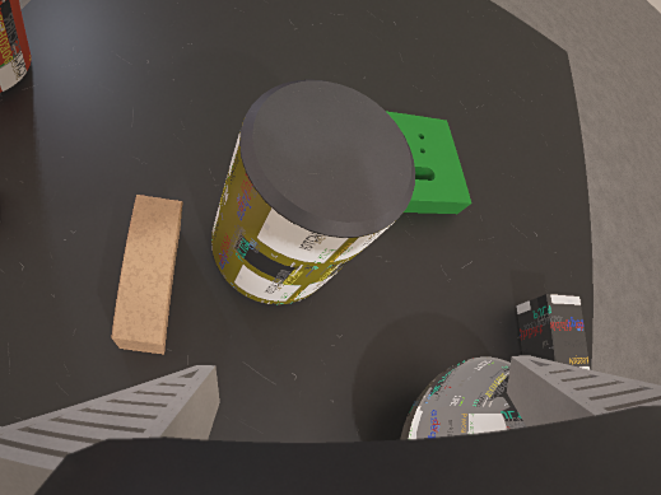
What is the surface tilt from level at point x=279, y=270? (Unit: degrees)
90

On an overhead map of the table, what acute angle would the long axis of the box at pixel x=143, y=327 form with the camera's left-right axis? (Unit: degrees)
89

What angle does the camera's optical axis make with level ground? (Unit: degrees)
61

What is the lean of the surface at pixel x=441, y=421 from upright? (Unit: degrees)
90

